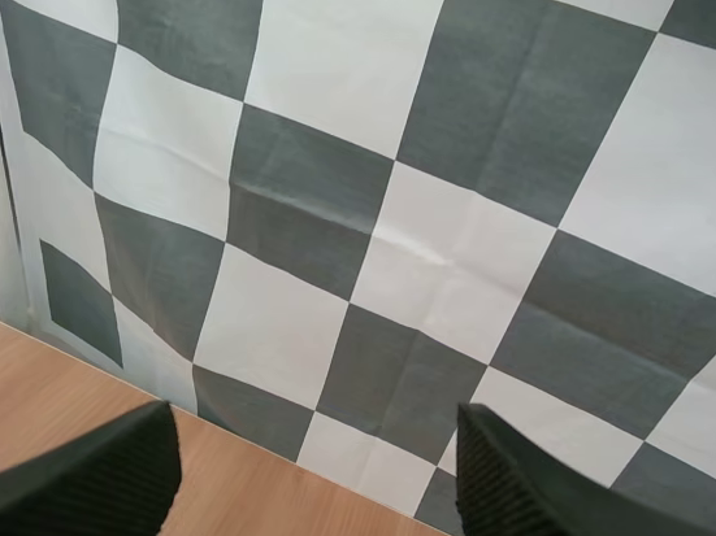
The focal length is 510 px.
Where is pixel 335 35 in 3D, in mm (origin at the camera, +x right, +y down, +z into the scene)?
(-18, -194, 425)

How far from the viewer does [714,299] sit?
1.218ft

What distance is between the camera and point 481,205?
0.426m

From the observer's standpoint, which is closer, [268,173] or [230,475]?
[268,173]

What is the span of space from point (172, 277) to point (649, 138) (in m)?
0.495

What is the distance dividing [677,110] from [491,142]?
0.424ft

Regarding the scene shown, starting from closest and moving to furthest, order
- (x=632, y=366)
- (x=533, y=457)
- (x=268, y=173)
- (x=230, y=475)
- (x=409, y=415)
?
(x=533, y=457) < (x=632, y=366) < (x=268, y=173) < (x=409, y=415) < (x=230, y=475)

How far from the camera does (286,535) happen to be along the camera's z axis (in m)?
0.537

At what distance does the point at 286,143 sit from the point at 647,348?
0.365 metres

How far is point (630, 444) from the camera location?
0.446 meters

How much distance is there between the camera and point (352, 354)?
54.1 centimetres

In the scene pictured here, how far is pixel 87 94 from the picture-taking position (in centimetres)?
54.0

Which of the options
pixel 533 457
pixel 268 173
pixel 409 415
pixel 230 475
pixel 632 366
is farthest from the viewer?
pixel 230 475

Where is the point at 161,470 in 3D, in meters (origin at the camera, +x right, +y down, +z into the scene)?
(-0.042, 0.043, 0.106)

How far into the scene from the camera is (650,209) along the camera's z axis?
36.9 cm

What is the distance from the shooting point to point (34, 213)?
0.678 meters

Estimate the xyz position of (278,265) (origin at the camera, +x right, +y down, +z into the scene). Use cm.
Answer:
(-8.3, -0.3, 53.2)

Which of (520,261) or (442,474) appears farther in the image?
(442,474)

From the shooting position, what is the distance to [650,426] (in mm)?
431

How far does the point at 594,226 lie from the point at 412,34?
0.208 meters

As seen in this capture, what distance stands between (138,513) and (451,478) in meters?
0.516

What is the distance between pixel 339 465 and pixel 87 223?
42.4cm

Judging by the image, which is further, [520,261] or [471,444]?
[520,261]
